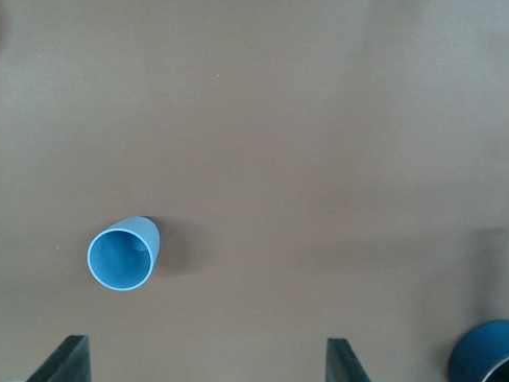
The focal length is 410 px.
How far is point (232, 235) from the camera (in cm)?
57.7
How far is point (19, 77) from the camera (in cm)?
53.3
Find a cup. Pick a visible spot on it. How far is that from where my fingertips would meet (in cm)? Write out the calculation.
Where the fingertips would meet: pixel (211, 348), depth: about 16.4 cm
Cup: pixel (123, 252), depth: about 55.2 cm
Forward = object depth - fingertip depth = 55.2 - 16.4 = 38.8 cm
Right of the fingertips: about -14.6 cm
Down from the fingertips: about 1.0 cm
Straight-line distance = sqrt(forward^2 + right^2 + down^2) = sqrt(38.8^2 + (-14.6)^2 + 1.0^2) = 41.5 cm
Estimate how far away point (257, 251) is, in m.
0.58
